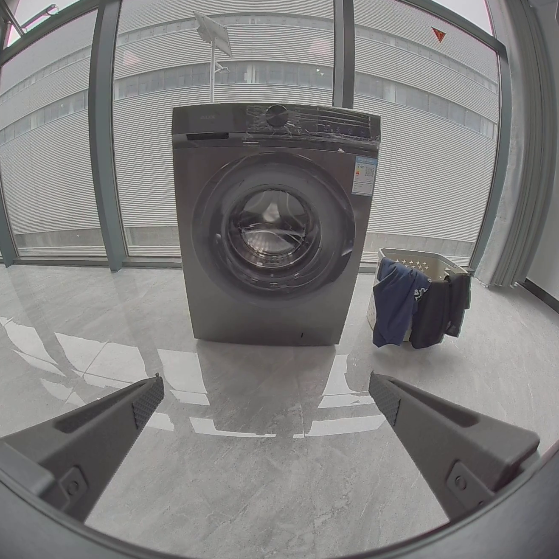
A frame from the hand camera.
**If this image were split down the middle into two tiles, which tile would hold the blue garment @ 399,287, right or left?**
Right

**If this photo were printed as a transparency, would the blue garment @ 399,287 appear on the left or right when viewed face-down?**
Left

